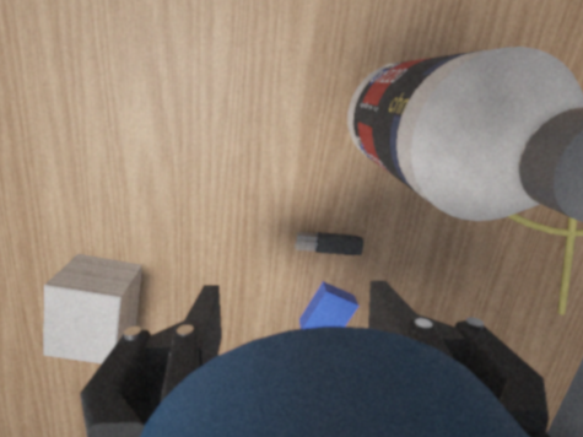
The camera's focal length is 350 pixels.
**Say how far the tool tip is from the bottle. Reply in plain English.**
9.5 cm, roughly.

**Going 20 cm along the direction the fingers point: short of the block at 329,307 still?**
no

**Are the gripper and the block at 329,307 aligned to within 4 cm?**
no

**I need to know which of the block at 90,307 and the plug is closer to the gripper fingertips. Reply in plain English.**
Go with the plug.

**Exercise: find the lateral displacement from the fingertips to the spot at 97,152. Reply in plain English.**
Estimate: 12.7 cm left.

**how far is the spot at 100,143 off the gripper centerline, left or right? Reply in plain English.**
Just about 12.4 cm left.

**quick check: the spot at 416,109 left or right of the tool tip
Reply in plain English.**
Right, no doubt.

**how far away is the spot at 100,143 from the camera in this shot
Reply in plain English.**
About 23.6 cm from the camera.

